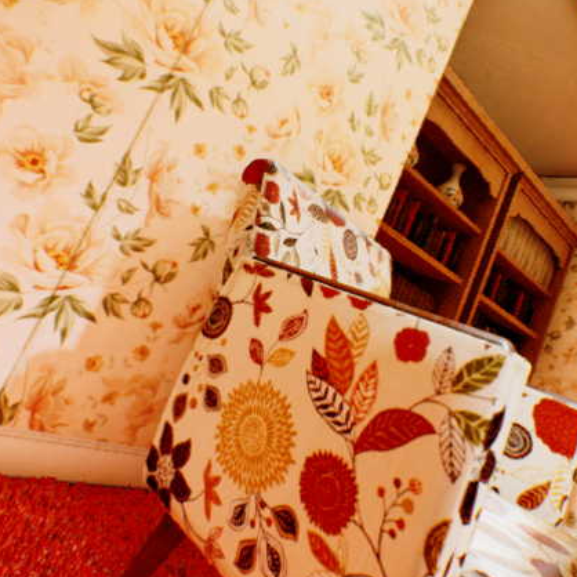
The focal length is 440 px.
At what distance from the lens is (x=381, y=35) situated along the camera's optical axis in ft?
6.21

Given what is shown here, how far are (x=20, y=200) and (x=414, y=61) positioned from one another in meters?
1.81

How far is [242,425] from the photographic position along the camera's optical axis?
93 cm

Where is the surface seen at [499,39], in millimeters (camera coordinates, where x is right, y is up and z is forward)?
(1528, 1810, 2970)

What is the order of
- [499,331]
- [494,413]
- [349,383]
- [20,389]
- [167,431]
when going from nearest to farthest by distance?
[494,413] < [349,383] < [167,431] < [20,389] < [499,331]

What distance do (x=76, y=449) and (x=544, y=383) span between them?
12.9ft

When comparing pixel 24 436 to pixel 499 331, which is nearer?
pixel 24 436

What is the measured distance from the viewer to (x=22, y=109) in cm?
123

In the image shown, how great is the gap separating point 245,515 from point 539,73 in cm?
364

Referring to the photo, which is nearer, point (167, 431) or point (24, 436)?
point (167, 431)

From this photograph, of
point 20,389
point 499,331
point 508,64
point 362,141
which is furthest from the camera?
point 499,331

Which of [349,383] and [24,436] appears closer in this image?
[349,383]

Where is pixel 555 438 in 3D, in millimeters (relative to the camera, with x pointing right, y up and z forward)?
(782, -429, 1327)

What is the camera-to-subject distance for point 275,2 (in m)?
1.57

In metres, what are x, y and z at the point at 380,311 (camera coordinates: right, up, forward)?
(0.17, -0.04, 0.83)

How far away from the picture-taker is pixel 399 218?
279 cm

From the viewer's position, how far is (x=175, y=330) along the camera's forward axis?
1.66 m

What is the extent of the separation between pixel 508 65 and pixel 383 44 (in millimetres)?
1889

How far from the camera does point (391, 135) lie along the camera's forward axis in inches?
81.1

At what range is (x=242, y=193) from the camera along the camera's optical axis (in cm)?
130

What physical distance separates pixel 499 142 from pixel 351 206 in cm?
167

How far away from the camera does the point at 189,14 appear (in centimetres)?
141

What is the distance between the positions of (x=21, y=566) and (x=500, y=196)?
3315mm
